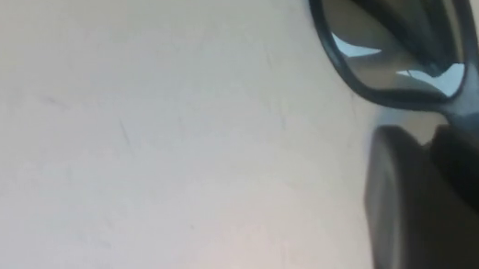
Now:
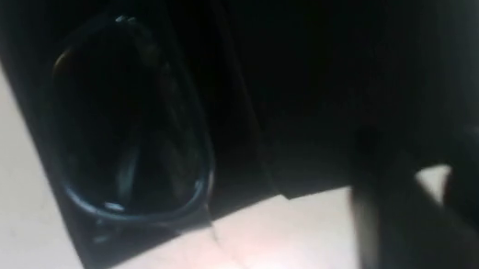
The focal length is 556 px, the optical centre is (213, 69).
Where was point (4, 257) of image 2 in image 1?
out of view
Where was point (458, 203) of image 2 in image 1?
on the gripper
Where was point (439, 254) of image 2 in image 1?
on the gripper
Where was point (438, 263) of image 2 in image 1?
on the gripper
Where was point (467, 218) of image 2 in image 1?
on the gripper
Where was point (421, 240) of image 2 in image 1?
on the gripper
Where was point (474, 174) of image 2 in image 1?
on the gripper
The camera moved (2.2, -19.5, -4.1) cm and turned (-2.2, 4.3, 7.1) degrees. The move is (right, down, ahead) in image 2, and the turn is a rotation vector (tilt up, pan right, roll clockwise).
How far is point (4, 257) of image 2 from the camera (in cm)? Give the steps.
Match in image 1: out of view, so can't triangulate
Estimated depth ≈ 19.7 cm
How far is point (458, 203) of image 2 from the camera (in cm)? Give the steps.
Match in image 1: it moves with the camera, so can't triangulate
Estimated depth ≈ 11.6 cm
